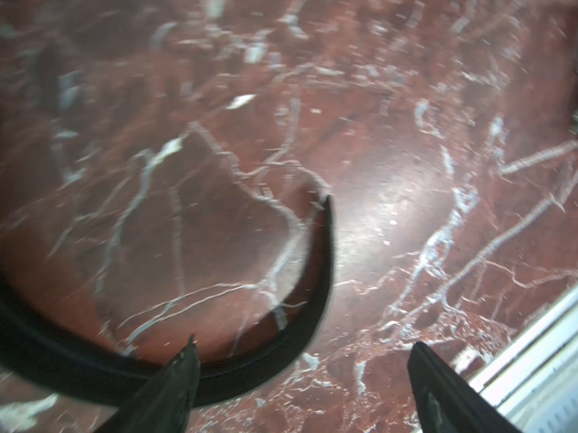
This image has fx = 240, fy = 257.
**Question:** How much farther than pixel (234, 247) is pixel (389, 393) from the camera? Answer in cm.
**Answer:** 3.9 centimeters

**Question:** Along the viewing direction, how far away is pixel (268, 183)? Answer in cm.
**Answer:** 16.4 centimeters

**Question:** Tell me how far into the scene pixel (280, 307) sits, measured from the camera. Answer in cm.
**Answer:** 18.1 centimeters

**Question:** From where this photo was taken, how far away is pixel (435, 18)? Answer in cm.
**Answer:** 15.4 centimeters

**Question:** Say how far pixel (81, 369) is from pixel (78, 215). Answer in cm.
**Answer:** 9.9 centimeters

